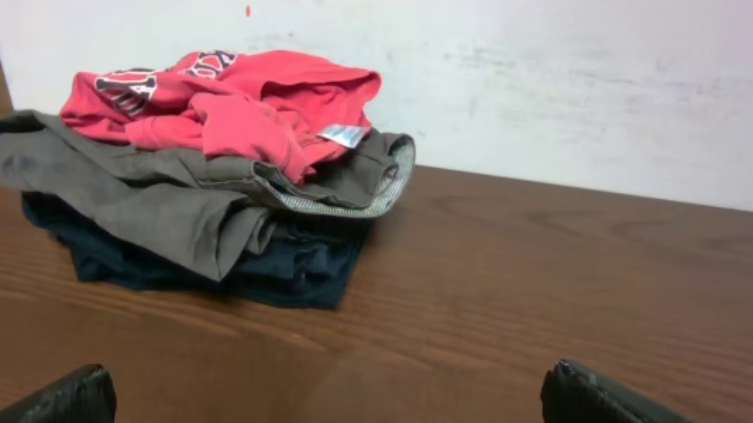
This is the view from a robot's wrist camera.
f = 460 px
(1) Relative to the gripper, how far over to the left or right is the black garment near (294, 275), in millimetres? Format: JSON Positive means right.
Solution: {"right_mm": -26}
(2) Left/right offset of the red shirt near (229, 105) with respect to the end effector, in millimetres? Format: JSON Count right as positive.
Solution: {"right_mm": -62}
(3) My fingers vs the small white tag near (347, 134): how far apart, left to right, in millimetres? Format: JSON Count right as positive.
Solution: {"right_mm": 14}
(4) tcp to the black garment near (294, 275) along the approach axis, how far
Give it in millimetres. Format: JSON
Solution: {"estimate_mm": 207}
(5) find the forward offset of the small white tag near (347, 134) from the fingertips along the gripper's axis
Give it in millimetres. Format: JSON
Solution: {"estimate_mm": 303}
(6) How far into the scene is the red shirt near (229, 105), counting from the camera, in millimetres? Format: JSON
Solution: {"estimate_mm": 283}
